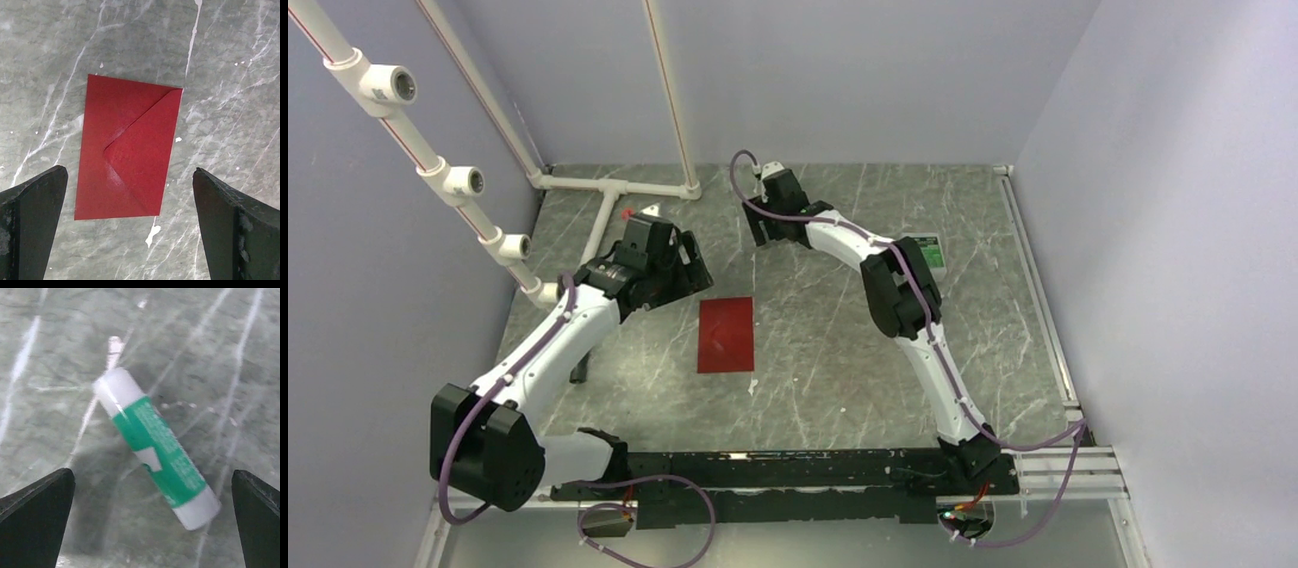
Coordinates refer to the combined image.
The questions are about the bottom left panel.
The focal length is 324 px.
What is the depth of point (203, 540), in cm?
15.6
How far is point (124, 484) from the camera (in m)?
0.155
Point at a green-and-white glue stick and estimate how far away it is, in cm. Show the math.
Pixel: (156, 449)
Endpoints: (105, 372), (208, 523)
Span in pixels = √((208 − 105)² + (523 − 372)²) = 183 px
Real span ≈ 8.2 cm
Depth = focal length × real span / span in pixels = 324 × 8.2 / 183 = 14.5 cm
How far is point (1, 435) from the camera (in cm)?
15.3
